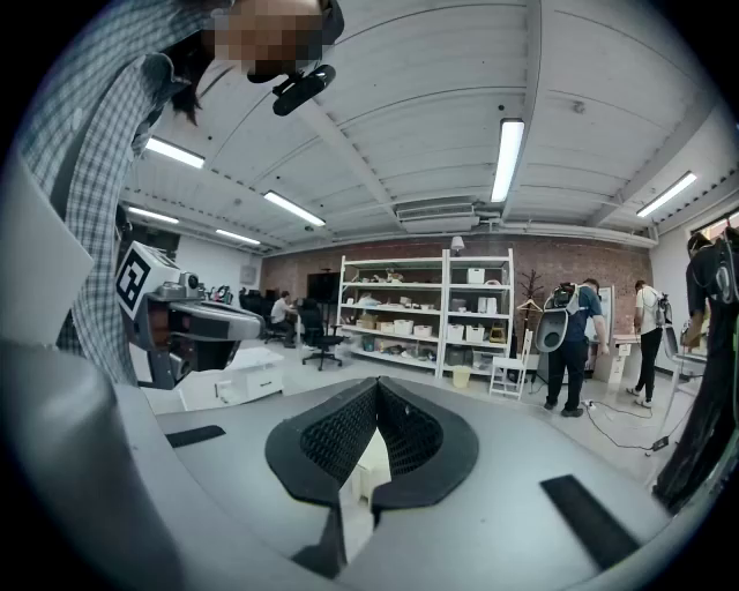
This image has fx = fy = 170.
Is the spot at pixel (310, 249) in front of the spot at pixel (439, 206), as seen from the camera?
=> No.
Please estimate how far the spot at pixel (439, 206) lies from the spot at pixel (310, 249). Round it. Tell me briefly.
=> Roughly 12 ft.
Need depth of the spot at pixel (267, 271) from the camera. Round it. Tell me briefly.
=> Roughly 18 ft.
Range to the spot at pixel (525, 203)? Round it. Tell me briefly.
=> Maybe 7 ft.
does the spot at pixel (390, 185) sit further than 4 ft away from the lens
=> Yes.
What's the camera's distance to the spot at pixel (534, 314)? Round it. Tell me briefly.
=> I'd estimate 8 ft.
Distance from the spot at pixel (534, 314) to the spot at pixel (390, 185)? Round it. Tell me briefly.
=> My estimate is 10 ft.
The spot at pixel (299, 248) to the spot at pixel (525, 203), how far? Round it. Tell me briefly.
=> Approximately 18 ft.
